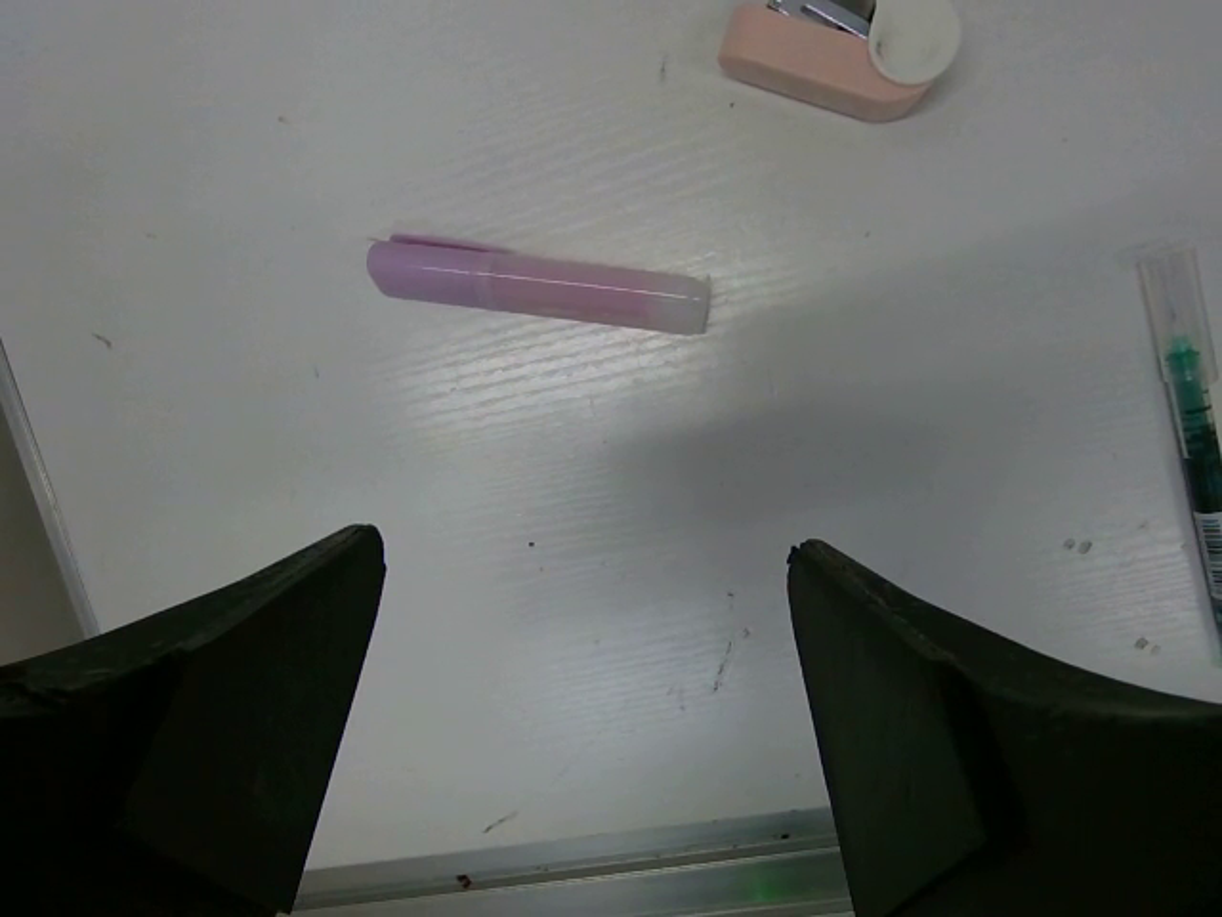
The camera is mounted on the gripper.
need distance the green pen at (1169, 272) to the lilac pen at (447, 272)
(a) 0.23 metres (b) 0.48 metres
a
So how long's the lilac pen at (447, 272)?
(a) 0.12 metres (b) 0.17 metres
a
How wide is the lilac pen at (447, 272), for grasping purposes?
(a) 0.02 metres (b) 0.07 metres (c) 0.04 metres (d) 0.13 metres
a
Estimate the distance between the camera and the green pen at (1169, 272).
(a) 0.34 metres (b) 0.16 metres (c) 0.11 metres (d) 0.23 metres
d
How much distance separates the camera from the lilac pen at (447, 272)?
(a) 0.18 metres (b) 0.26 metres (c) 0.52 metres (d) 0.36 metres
b
